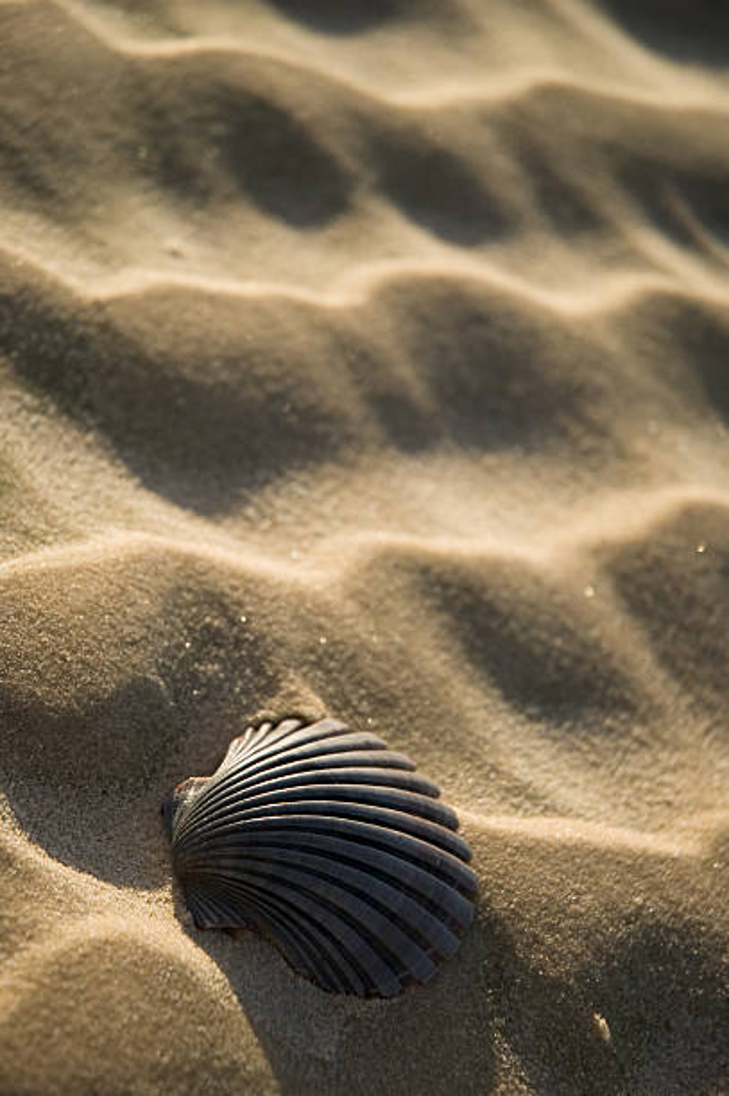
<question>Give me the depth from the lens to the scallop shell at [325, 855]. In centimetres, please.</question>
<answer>Approx. 28.4 centimetres</answer>
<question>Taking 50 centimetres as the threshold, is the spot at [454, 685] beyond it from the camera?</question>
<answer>No</answer>
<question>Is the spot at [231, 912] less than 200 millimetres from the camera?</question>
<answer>No</answer>
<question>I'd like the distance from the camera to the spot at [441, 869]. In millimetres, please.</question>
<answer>Approx. 287 millimetres</answer>
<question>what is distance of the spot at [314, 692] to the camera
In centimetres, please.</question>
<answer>Approx. 30.9 centimetres</answer>
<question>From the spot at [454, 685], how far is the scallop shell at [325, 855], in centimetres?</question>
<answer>Approx. 5.5 centimetres</answer>
